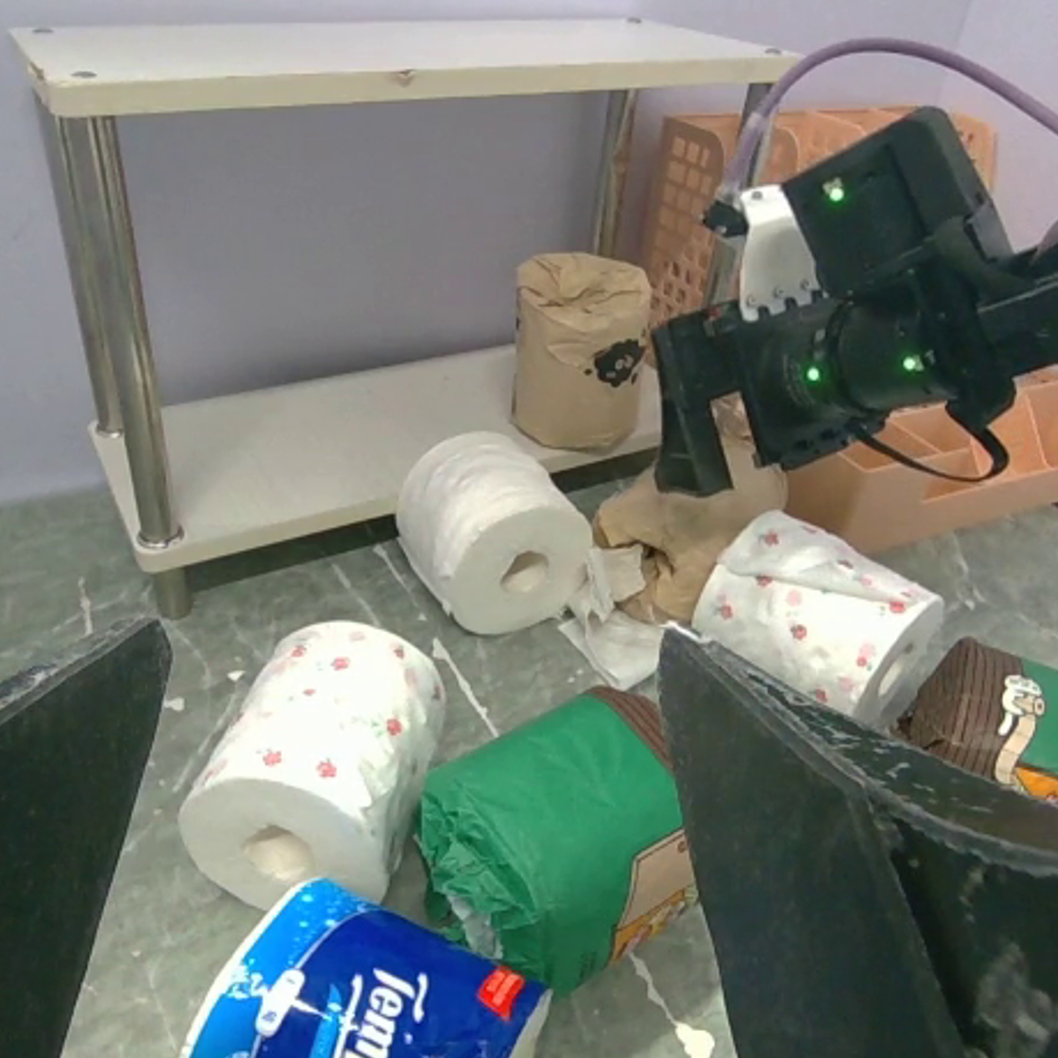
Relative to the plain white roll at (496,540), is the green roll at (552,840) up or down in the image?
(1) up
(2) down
2
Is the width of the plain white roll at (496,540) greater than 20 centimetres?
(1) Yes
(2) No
2
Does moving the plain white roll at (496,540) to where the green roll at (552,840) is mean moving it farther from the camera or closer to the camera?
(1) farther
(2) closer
2
